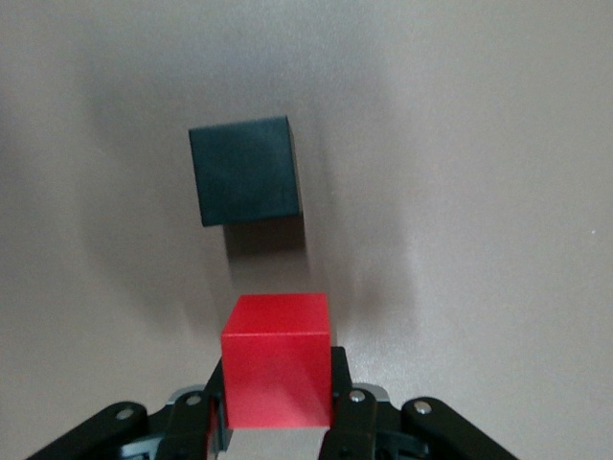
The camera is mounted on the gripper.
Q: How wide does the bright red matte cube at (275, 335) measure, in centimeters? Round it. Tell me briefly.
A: The bright red matte cube at (275, 335): about 4 centimeters.
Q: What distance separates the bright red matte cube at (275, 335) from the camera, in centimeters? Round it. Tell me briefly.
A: It's roughly 12 centimeters from the lens.
